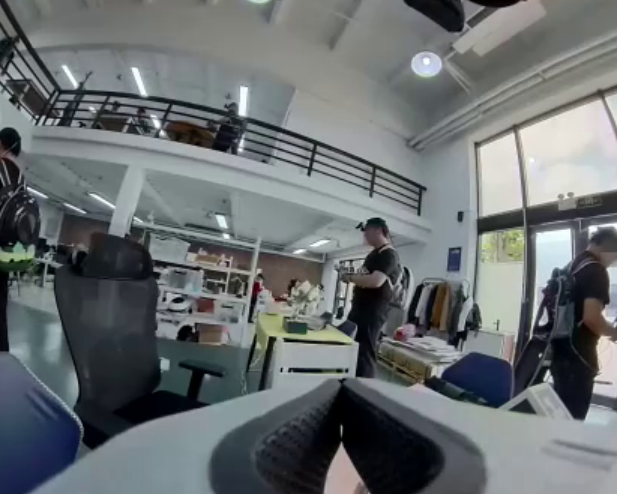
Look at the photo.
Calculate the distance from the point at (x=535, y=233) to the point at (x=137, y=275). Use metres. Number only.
4.54

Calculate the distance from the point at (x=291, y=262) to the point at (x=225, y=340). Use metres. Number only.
4.80

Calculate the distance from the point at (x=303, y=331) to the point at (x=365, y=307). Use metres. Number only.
0.66

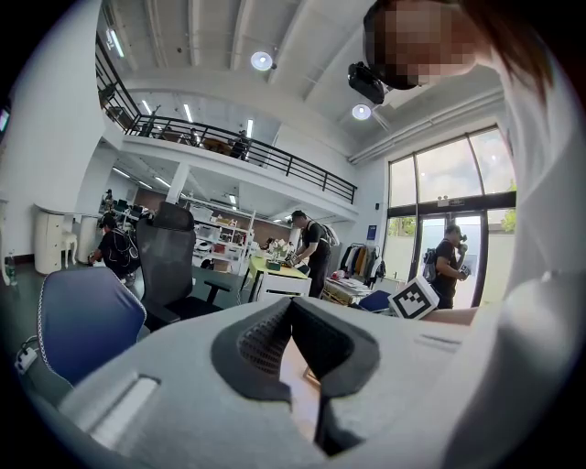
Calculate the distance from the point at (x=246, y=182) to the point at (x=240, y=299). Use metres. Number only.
2.70

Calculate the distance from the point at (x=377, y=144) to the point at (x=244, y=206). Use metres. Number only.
6.19

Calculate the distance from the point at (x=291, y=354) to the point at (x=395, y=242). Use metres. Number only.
4.16

